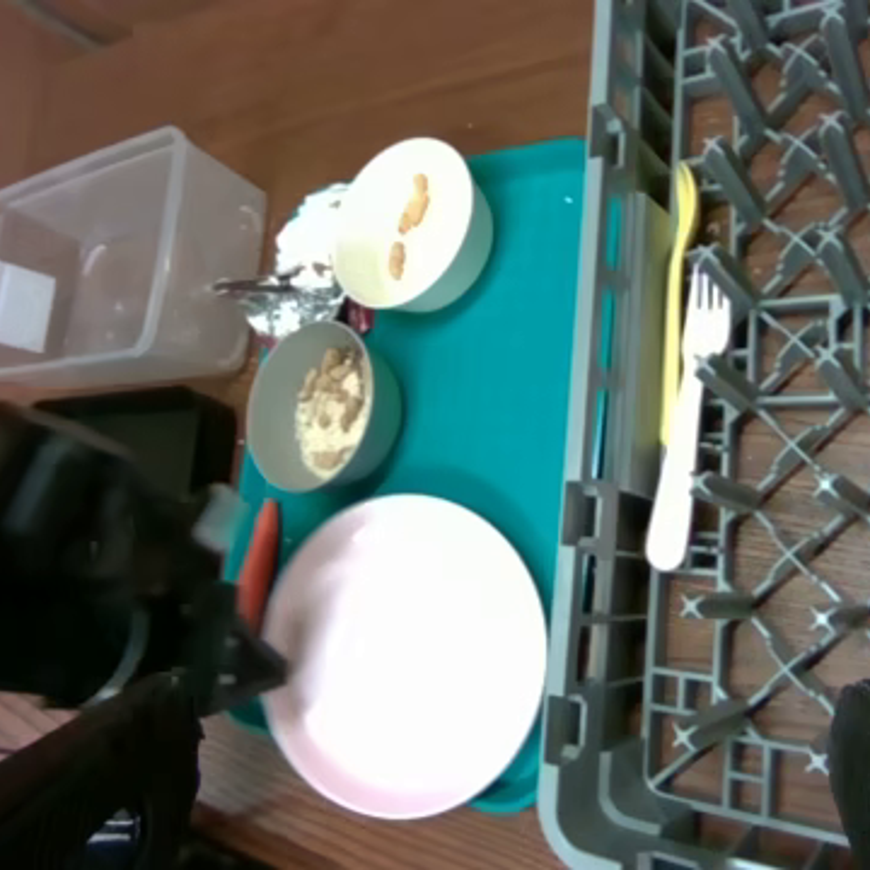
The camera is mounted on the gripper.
Are my fingertips within 64 centimetres of the teal tray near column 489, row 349? Write 1 for yes and 0 for no.
=> 1
Compute the lateral displacement of the pink plate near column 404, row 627 from the center of the fingertips. Reply in plain English.
=> From here, 7.1 centimetres left.
Estimate how much forward motion is left before the fingertips draw even with the pink plate. Reply in plain English.
=> 33.5 centimetres forward.
